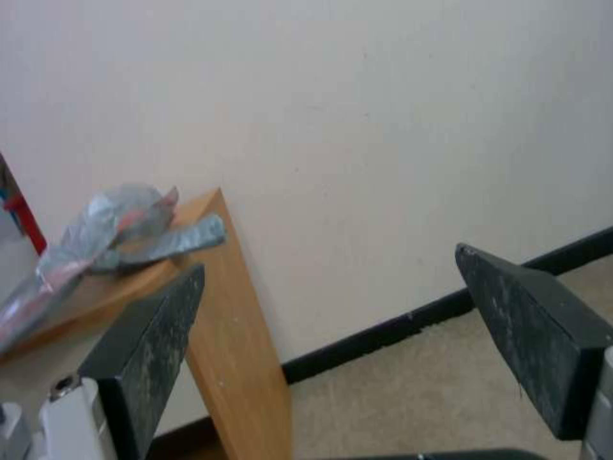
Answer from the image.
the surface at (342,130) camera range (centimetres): 68
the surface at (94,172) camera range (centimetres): 67
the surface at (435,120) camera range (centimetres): 69
